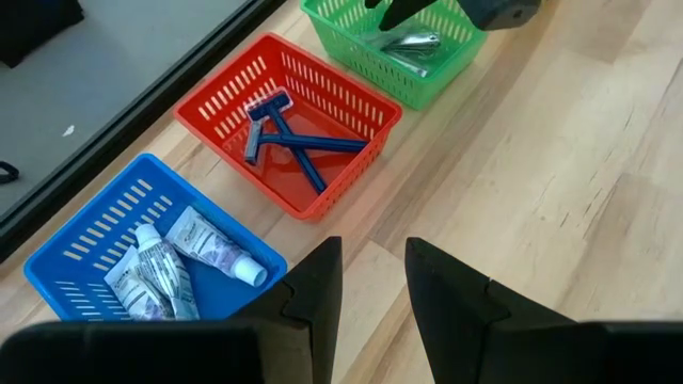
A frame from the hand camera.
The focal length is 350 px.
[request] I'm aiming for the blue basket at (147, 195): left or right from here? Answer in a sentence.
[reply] To grasp the blue basket at (147, 195), the jaws have to slide left.
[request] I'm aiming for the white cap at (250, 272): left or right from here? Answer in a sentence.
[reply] To grasp the white cap at (250, 272), the jaws have to slide left.
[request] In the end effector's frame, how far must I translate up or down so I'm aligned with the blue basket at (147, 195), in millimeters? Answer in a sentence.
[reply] The up/down move of the end effector in its own frame that lines it up with the blue basket at (147, 195) is 39 mm down.
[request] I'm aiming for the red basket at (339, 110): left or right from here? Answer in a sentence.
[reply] To grasp the red basket at (339, 110), the jaws have to slide left.
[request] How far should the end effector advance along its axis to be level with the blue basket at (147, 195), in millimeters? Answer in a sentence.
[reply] The blue basket at (147, 195) lies ahead of the gripper tips, along the gripper axis, by 162 mm.
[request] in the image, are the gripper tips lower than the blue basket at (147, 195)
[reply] Yes.
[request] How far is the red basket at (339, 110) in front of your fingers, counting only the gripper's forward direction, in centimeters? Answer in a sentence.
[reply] The red basket at (339, 110) lies ahead of the gripper tips, along the gripper axis, by 21.4 cm.
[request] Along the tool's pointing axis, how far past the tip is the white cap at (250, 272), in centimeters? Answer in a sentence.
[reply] To be level with the white cap at (250, 272), the gripper must still advance 11.9 cm.
